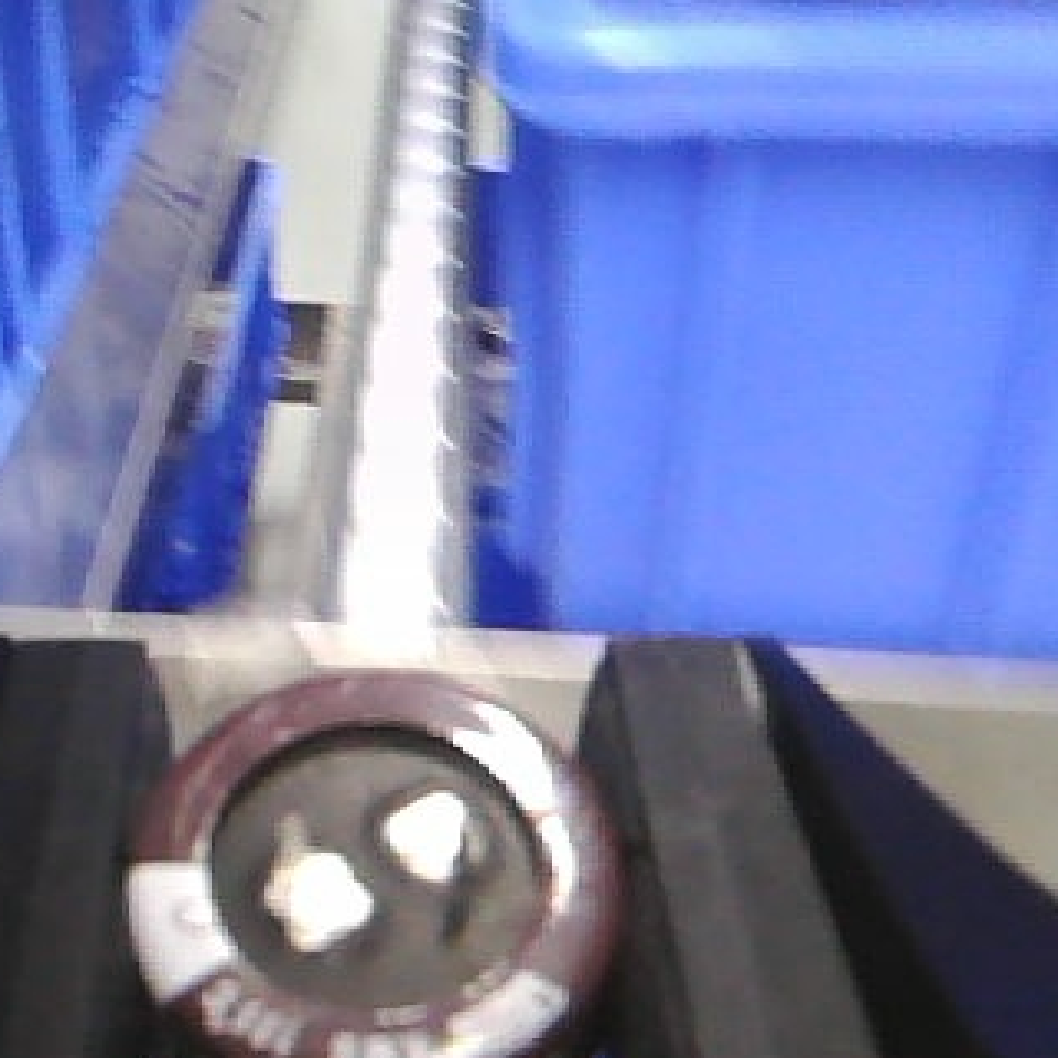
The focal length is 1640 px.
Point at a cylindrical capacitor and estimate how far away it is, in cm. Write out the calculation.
Position in the image: (378, 881)
Opposite edges: (130, 915), (616, 915)
Size in pixels = 616 − 130 = 486 px
Actual size ≈ 2.5 cm
Distance = focal length × actual size ÷ size in pixels = 1640 × 2.5 ÷ 486 = 8.4 cm
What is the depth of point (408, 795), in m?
0.09
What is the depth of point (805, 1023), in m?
0.08
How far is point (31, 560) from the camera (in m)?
0.42
